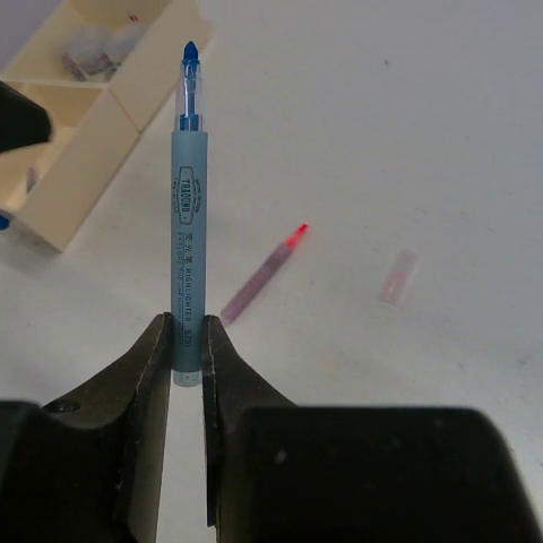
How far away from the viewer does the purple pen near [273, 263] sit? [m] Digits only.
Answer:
0.356
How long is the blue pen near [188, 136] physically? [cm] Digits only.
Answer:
10.5
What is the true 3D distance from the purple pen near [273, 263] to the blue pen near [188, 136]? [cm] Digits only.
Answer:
23.6
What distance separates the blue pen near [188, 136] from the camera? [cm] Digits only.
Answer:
12.9
